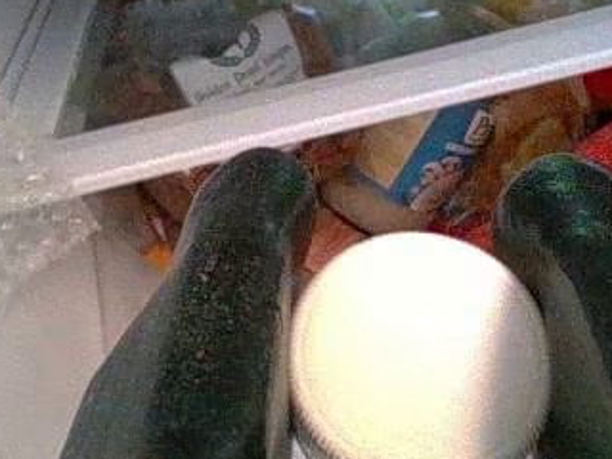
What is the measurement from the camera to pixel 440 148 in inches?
19.38

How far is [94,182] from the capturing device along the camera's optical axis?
1.142ft

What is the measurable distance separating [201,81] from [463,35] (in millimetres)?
169

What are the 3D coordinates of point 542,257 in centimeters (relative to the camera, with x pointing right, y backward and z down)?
(2.5, -8.0, 0.3)

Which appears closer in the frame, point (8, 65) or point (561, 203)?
point (561, 203)

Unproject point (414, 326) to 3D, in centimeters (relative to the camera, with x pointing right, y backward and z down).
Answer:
(1.1, -8.0, 1.0)

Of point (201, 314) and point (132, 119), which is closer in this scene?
point (201, 314)

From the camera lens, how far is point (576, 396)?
7.1 centimetres

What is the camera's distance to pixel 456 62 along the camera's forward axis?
34.6 centimetres

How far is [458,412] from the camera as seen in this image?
0.08m

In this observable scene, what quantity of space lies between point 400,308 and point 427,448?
14 mm

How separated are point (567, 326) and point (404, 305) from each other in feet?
0.06

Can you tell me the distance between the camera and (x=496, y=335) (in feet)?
0.26

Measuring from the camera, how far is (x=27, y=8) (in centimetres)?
49.1

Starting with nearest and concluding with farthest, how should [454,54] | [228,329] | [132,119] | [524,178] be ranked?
[228,329]
[524,178]
[454,54]
[132,119]

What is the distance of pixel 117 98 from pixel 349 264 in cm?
38.5

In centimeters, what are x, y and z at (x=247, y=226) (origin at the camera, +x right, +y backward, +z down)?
(-0.6, -8.2, 0.0)

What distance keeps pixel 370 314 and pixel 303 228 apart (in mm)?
14

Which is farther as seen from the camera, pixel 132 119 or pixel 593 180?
pixel 132 119

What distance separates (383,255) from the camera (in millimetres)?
85

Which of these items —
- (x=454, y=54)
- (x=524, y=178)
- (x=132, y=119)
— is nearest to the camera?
(x=524, y=178)

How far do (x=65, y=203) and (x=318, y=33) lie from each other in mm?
209

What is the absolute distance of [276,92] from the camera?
363mm
